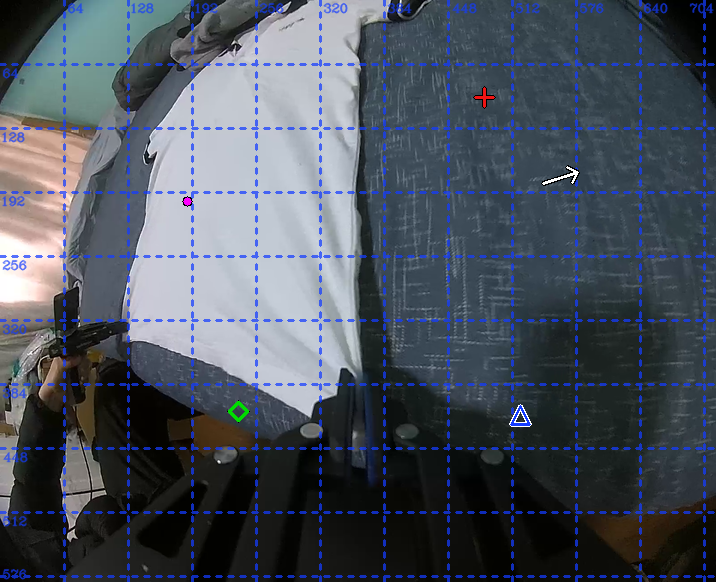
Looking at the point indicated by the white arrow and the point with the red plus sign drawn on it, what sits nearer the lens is the point indicated by the white arrow.
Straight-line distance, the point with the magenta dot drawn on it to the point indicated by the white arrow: forty-two centimetres.
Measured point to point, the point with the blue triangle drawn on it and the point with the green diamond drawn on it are twenty-three centimetres apart.
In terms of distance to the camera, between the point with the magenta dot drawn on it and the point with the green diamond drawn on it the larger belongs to the point with the magenta dot drawn on it.
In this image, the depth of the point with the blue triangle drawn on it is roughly eleven centimetres.
